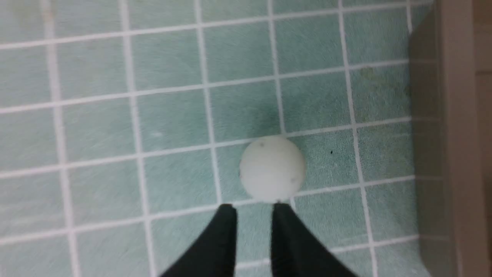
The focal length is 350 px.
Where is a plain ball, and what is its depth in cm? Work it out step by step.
Pixel: (272, 166)
Endpoints: (240, 169), (305, 169)
Apparent span = 305 - 240 = 65 px
True span: about 3.8 cm
Depth = focal length * true span / apparent span = 350 * 3.8 / 65 = 20.5 cm
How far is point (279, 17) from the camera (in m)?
0.240
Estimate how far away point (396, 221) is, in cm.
23.5
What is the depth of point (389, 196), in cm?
23.6
